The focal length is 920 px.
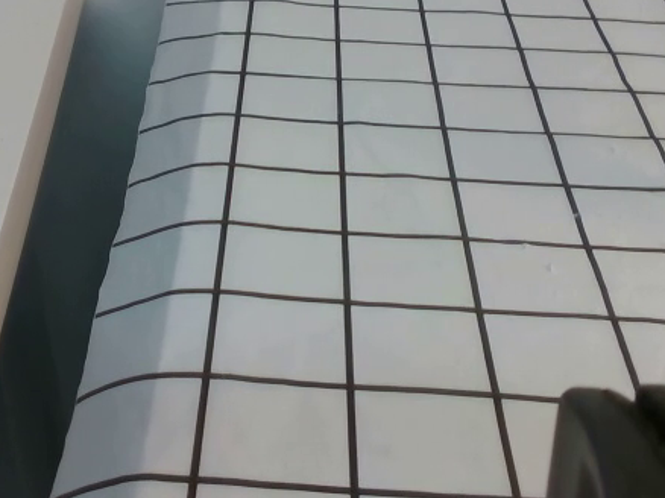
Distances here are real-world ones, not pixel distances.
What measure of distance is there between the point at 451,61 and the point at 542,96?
0.06m

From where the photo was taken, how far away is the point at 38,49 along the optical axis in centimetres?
50.0

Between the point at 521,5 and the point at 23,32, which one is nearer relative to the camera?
the point at 23,32

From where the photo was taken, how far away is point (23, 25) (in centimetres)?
51.7

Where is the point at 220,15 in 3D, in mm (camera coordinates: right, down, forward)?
(-68, -143, 559)

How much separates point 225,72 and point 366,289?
0.17 meters

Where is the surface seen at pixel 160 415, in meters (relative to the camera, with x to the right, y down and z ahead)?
(-0.064, 0.062, 0.344)

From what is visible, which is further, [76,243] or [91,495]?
[76,243]

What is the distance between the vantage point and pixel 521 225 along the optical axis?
45.0 centimetres

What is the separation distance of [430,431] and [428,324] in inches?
2.15

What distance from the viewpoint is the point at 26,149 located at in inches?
17.11

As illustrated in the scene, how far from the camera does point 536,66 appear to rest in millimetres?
560

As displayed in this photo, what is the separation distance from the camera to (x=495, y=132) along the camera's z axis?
0.50 m

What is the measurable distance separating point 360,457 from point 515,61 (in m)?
0.30

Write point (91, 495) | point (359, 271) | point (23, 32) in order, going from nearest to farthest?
1. point (91, 495)
2. point (359, 271)
3. point (23, 32)

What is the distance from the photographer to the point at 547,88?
0.54 m

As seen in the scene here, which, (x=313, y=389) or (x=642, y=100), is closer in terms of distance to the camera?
(x=313, y=389)

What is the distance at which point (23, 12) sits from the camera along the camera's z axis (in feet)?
1.73

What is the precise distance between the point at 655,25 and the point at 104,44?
370 millimetres

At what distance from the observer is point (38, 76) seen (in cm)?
47.9

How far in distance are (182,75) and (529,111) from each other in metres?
0.19

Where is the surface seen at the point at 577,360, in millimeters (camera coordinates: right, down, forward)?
(101, 46, 394)

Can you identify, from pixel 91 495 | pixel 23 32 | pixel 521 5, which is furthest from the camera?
pixel 521 5
